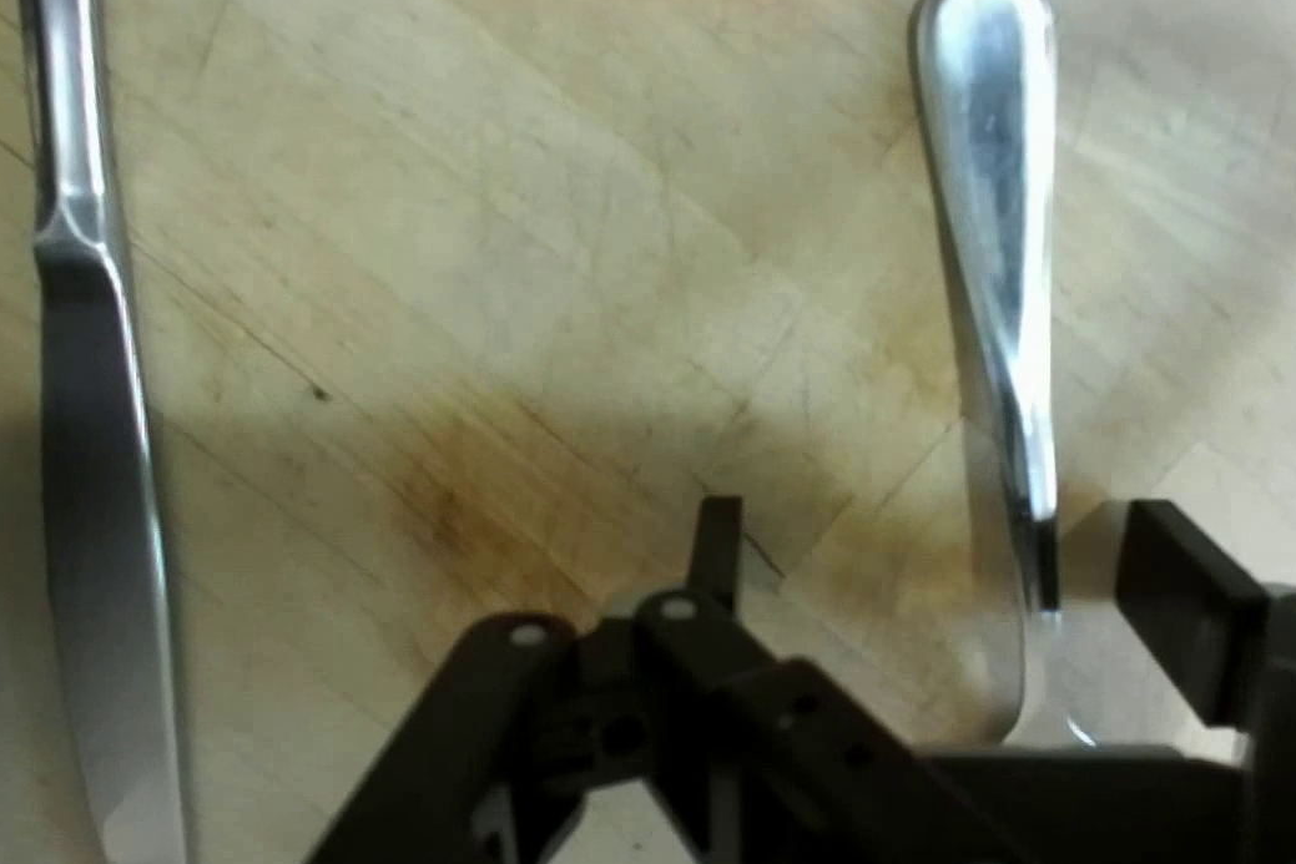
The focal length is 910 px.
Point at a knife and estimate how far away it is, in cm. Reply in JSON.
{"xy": [102, 468], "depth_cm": 16.8}
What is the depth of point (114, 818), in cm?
18.0
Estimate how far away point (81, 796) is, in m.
0.182
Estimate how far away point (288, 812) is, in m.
0.181
